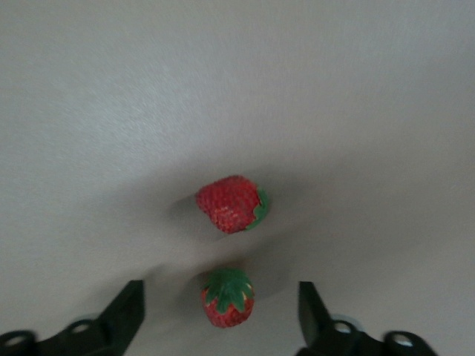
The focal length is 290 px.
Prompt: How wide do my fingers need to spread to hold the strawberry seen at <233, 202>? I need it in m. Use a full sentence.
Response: The strawberry seen at <233, 202> measures 0.032 m across.

